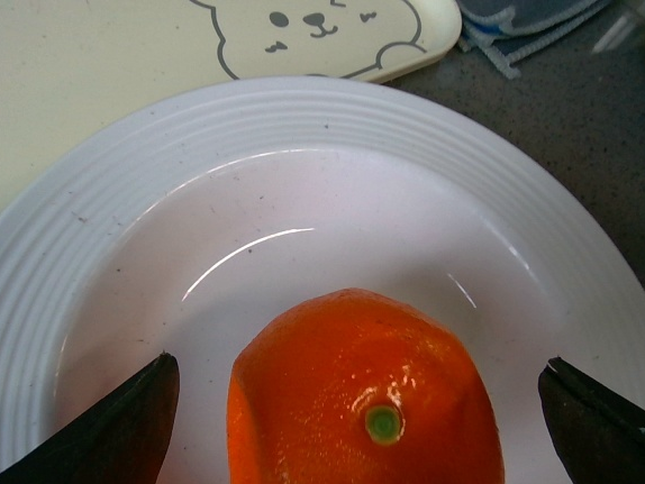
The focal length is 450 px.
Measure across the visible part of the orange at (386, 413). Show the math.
Real size ≈ 5.8 cm
Opposite edges: (227, 413), (492, 413)
Size in pixels = 492 - 227 = 265 px
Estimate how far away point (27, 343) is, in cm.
11.5
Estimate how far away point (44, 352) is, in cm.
11.5
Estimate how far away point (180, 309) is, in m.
0.14
